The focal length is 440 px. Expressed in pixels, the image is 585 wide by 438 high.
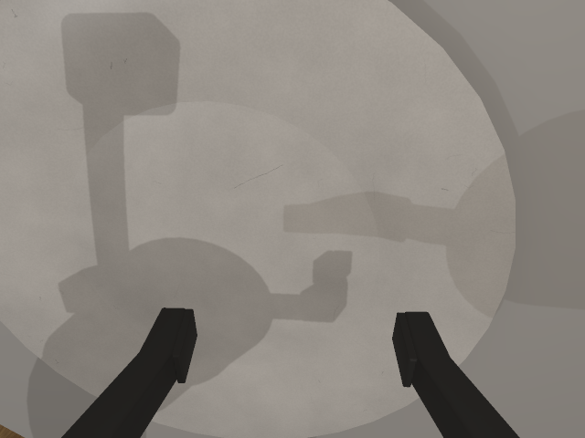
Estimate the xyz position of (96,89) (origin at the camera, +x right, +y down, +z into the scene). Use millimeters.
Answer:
(-79, -52, 175)

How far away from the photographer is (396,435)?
28.0 centimetres

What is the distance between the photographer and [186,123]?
0.600 feet

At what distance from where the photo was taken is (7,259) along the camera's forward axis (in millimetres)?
221

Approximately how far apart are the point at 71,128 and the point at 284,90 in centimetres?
9.3

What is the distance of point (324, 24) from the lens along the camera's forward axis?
15.1cm

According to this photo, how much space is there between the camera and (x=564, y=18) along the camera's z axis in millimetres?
154

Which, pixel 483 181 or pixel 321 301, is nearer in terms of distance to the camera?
pixel 483 181

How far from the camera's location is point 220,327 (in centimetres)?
24.0

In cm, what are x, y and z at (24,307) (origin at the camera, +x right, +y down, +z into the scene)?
(-14.5, 4.8, 23.6)

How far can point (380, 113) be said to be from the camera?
0.545 ft

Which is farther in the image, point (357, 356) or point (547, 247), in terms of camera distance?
point (357, 356)

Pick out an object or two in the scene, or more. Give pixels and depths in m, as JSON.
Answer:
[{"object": "plate", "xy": [245, 201], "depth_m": 0.199}]

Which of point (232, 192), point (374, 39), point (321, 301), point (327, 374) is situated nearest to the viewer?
point (374, 39)

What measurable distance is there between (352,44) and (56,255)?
17.7 cm

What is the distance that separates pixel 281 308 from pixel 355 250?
0.053 m

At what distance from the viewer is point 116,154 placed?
0.193 metres

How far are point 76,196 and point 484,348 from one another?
22.3 cm
